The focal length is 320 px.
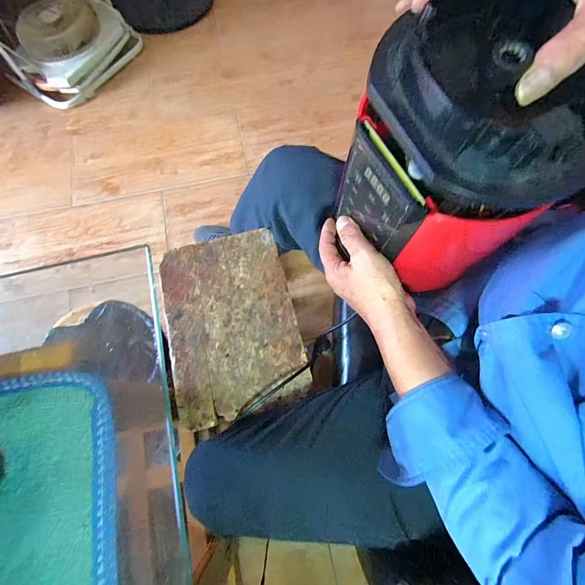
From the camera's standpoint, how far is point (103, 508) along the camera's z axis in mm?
229

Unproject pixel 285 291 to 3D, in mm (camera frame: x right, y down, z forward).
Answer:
(-13, -1, 597)

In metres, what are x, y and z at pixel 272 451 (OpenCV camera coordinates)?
(-0.028, 0.225, 0.458)

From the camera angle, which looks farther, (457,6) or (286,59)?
(286,59)

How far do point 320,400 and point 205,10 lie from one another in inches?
65.53

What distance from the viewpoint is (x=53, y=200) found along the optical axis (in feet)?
3.59

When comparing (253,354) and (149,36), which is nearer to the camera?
(253,354)

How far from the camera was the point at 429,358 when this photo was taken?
1.027 ft

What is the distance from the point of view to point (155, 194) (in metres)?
1.10

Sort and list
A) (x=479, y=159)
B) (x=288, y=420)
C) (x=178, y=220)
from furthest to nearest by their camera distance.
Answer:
(x=178, y=220)
(x=288, y=420)
(x=479, y=159)

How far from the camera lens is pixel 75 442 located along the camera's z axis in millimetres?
242

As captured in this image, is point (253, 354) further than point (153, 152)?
No

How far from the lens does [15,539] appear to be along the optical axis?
0.722 ft

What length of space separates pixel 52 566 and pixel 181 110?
1380mm

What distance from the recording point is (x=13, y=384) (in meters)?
0.25

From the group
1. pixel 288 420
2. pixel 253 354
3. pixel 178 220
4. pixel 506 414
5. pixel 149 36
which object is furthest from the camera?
pixel 149 36

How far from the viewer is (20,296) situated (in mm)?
936

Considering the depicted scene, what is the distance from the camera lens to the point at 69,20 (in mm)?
1186

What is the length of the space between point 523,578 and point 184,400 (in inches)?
18.00

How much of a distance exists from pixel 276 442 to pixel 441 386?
26.0 cm

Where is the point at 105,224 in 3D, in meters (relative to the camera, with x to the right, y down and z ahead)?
(-0.614, -0.224, 1.063)

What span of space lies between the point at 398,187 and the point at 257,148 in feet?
3.33

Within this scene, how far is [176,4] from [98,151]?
75.5cm
